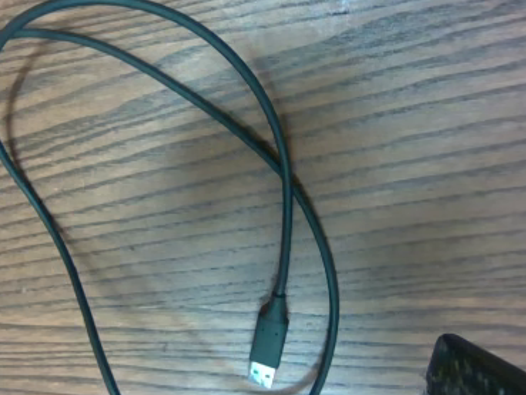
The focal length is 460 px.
### Tell the distance of the fingers tips to the small plug located at (272, 322). (Unit: centimeters)
12.5 cm

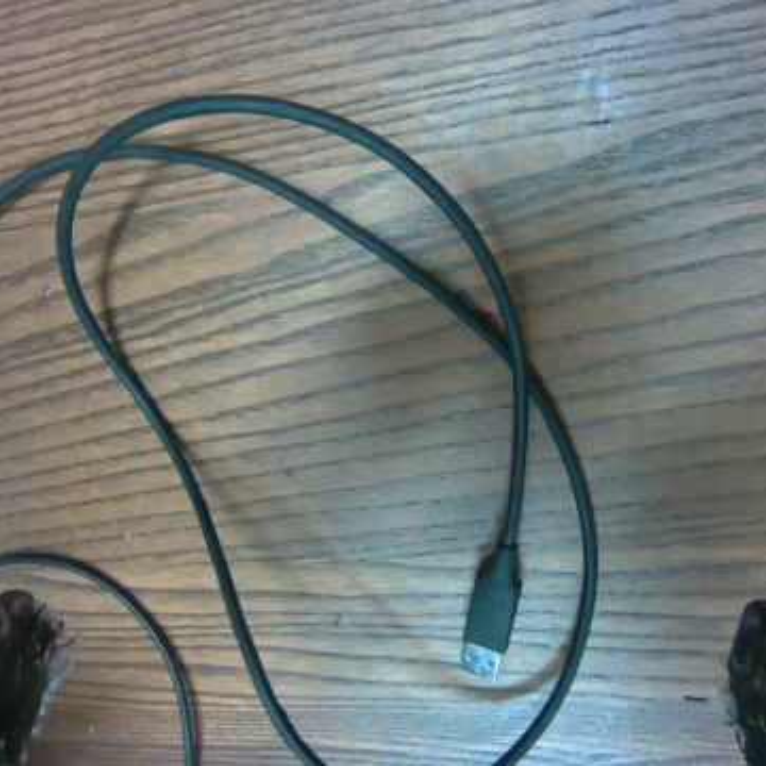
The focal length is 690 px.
### Tell the distance of the fingers tips to the small plug located at (494, 605). (Unit: centimeters)
12.7 cm

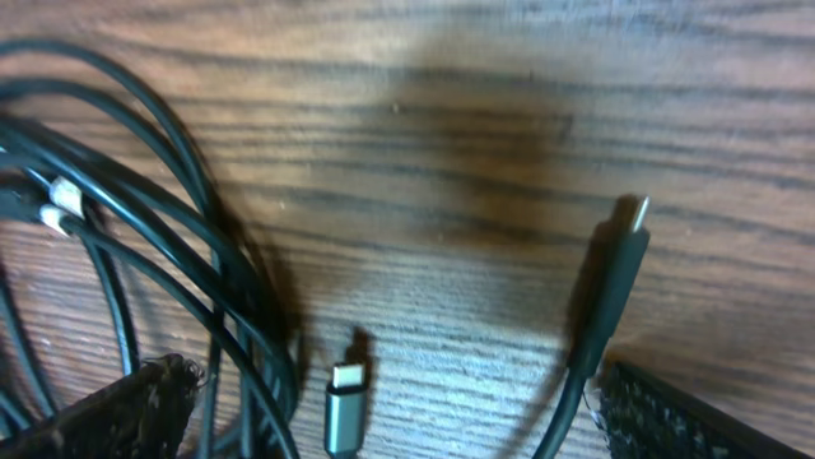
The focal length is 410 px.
### Tell the distance of the fingers tips to the grey connector located at (347, 390). (Unit: centimeters)
2.5 cm

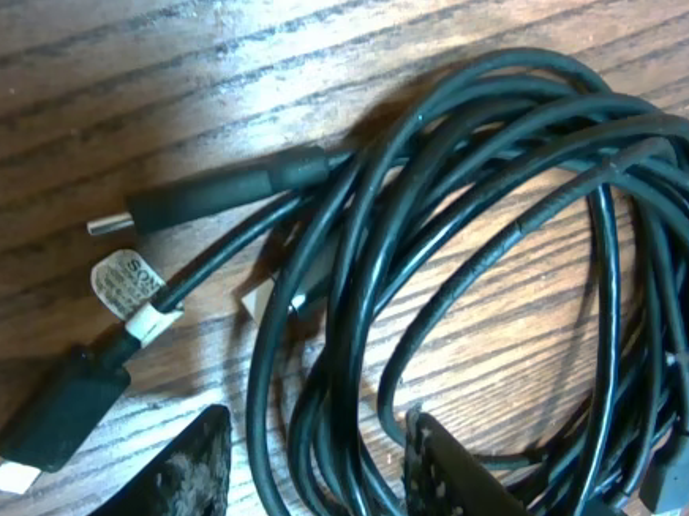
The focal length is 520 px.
### Tell the distance of the fingers tips to the plug located at (666, 489). (Unit: centimeters)
13.4 cm

